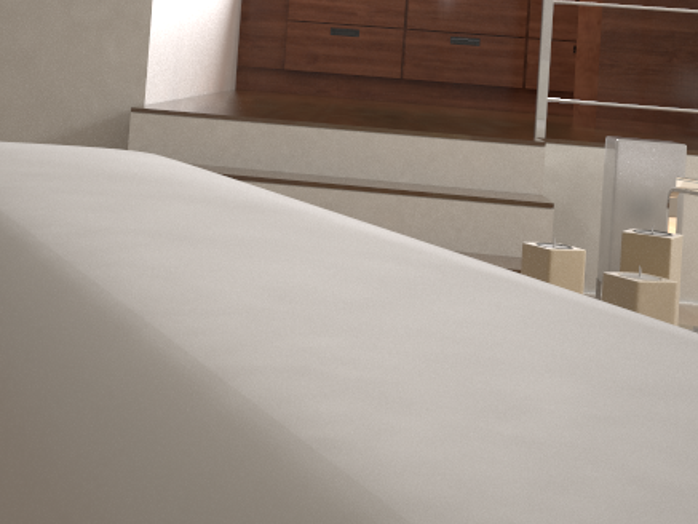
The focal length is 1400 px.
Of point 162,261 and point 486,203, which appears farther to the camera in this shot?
point 486,203

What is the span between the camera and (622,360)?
0.27 meters

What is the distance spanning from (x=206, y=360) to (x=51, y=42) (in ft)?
13.9

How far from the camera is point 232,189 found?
0.52 m

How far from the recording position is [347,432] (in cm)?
20

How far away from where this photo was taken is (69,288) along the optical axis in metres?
0.31

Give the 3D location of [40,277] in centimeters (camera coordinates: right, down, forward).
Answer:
(-7, 0, 32)

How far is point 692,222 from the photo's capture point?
4.38 meters

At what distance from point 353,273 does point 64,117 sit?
4150mm

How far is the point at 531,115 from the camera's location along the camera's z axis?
6.79 m

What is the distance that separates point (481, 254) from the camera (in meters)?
3.87

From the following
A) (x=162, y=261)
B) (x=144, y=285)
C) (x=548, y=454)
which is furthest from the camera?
(x=162, y=261)

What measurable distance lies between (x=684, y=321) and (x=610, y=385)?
392cm

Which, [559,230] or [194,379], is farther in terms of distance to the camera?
[559,230]

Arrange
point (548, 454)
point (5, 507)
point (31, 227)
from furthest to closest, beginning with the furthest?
point (31, 227) → point (5, 507) → point (548, 454)

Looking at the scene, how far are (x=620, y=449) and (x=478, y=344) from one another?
65mm

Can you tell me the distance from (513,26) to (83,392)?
7141 millimetres

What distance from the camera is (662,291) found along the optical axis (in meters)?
1.87

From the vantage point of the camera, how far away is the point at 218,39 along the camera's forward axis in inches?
248

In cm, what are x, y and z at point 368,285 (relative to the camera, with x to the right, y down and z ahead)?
(0, 0, 32)

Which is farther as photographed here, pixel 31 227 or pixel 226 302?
pixel 31 227

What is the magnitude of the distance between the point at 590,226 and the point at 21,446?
13.8ft

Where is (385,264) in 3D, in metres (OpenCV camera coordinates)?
(0.01, 0.00, 0.36)
